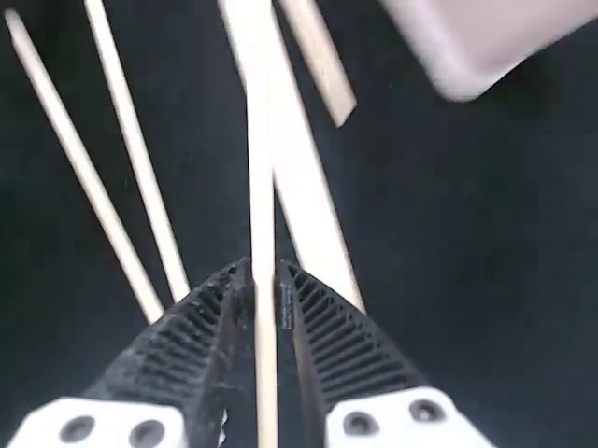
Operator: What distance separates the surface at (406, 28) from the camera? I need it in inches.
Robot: The camera is 8.3 in from the surface at (406, 28).
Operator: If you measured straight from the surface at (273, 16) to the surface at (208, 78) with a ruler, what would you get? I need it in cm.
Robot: Approximately 4.6 cm.
